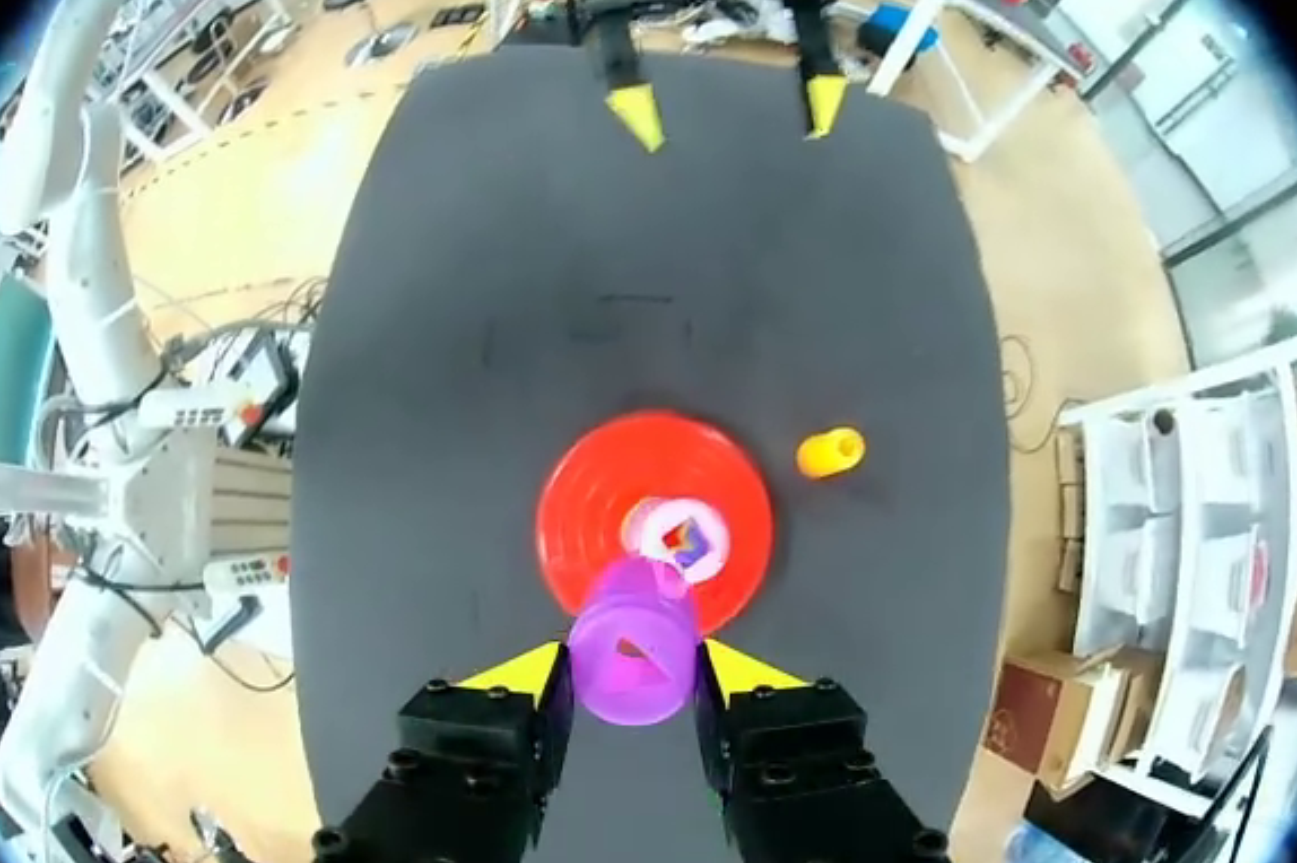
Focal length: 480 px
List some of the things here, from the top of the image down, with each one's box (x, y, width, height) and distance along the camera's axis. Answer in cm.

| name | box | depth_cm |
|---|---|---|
| red plate | [536, 411, 237, 224] | 33.5 |
| yellow cup | [795, 427, 70, 52] | 31.9 |

